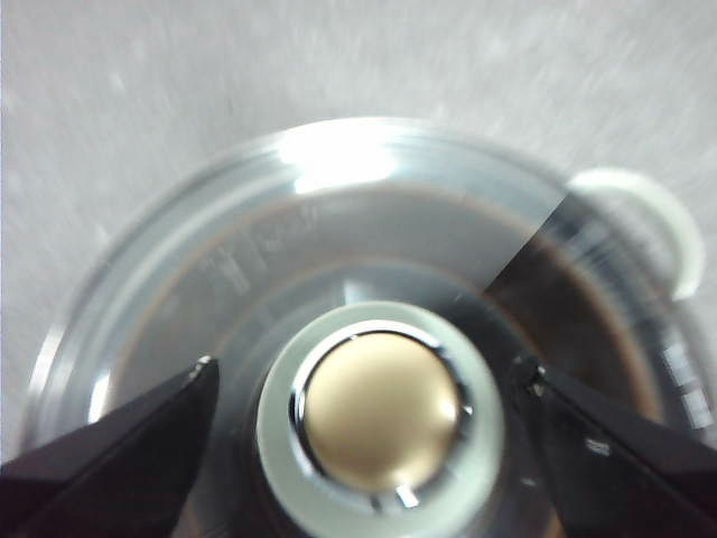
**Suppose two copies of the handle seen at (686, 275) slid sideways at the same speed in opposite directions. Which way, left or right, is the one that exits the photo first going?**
Right.

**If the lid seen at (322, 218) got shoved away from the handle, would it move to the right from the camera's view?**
No.

